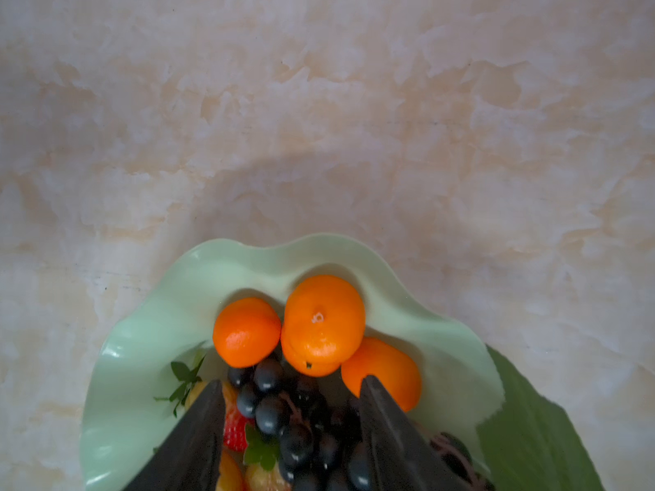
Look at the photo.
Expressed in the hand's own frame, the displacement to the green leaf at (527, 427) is 83mm to the right, 11mm down and 5mm back.
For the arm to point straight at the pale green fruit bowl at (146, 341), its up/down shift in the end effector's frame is 41mm down.
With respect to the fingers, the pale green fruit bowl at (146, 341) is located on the left.
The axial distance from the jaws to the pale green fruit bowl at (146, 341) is 60mm.
